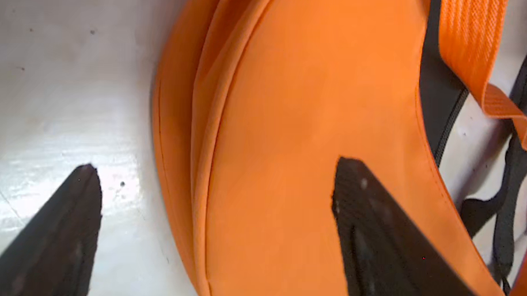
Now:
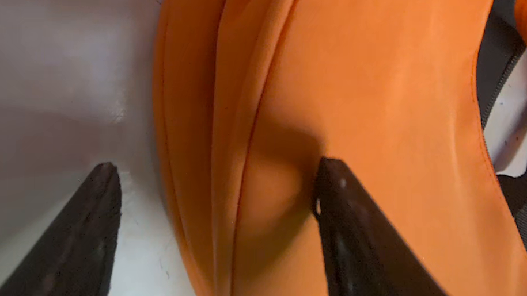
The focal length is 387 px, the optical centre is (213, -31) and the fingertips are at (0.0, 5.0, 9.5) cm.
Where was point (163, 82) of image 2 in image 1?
[158, 119]
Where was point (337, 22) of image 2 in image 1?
[268, 76]
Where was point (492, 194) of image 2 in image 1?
[446, 211]
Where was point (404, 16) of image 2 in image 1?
[323, 69]
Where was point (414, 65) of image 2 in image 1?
[344, 106]
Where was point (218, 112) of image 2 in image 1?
[194, 141]
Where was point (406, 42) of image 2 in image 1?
[328, 87]
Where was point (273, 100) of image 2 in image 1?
[225, 130]
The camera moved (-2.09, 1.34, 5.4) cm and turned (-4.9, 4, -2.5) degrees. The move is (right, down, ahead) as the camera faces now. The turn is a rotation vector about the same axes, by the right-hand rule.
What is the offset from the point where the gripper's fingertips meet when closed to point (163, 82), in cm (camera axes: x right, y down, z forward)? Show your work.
Match in image 1: (158, 119)
Lens distortion: small
Corrected for the turn = (158, 119) rotated by (4.9, -4, 2.5) degrees = (126, 81)
Shift in x = 126 − 163 = -37 px
Pixels from centre = 126 − 213 = -87 px
Depth = (focal length × move right − pixels from centre × move ahead) ÷ shift = (387 × (-2.09) − (-87) × 5.4) ÷ (-37) = (-808.83 − (-469.8)) ÷ (-37) = -339.03 ÷ (-37) = 9.2 cm
Right of the camera ≈ -1.2 cm
Down from the camera ≈ 2.5 cm
From the fingertips = (right, down, depth) − fingertips = (-1.2, 2.5, 9.2) − (0.0, 5.0, 9.5) = (-1.2, -2.5, -0.3) cm
Would the fingertips close on that exact spot? no
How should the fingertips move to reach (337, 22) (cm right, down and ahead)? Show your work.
Match in image 1: (268, 76)
Lens distortion: small
Corrected for the turn = (268, 76) rotated by (4.9, -4, 2.5) degrees = (236, 42)
Shift in x = 236 − 337 = -101 px
Pixels from centre = 236 − 213 = 23 px
Depth = (focal length × move right − pixels from centre × move ahead) ÷ shift = (387 × (-2.09) − 23 × 5.4) ÷ (-101) = (-808.83 − 124.2) ÷ (-101) = -933.03 ÷ (-101) = 9.2 cm
Right of the camera = (x − centre x) × depth ÷ focal length = (337 − 213) × 9.2 ÷ 387 = 2.9 cm
Down from the camera = (y − centre y) × depth ÷ focal length = (22 − (-31)) × 9.2 ÷ 387 = 1.3 cm
From the fingertips = (right, down, depth) − fingertips = (2.9, 1.3, 9.2) − (0.0, 5.0, 9.5) = (2.9, -3.7, -0.3) cm
Would the fingertips close on that exact spot? no
